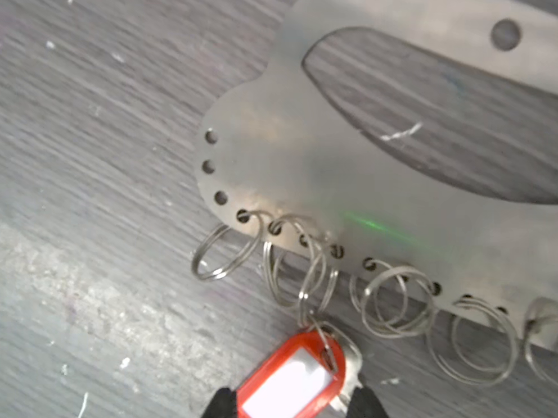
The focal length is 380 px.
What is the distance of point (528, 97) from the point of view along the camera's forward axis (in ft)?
0.344

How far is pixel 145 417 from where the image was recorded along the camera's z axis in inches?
5.15

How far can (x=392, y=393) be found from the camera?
0.397 ft

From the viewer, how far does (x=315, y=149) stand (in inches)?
4.43

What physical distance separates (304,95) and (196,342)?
0.081 m

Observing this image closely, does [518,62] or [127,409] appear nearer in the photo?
[518,62]

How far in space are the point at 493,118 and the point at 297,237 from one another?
6.7 cm

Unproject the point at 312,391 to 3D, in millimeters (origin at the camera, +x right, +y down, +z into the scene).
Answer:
(10, 52, 118)

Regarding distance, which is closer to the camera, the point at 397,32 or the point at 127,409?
the point at 397,32

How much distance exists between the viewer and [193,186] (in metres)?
0.119

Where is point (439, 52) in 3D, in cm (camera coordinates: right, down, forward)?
(4.6, -4.2, 10.5)

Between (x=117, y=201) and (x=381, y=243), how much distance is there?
83 mm

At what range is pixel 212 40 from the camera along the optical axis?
0.112m

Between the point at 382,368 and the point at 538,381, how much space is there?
0.048 metres

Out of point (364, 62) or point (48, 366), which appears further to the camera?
point (48, 366)

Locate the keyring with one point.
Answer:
(453, 211)

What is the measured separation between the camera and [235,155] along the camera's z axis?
0.375 ft

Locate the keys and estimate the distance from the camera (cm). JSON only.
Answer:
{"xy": [289, 395], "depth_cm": 11.9}

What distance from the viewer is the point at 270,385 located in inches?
4.71
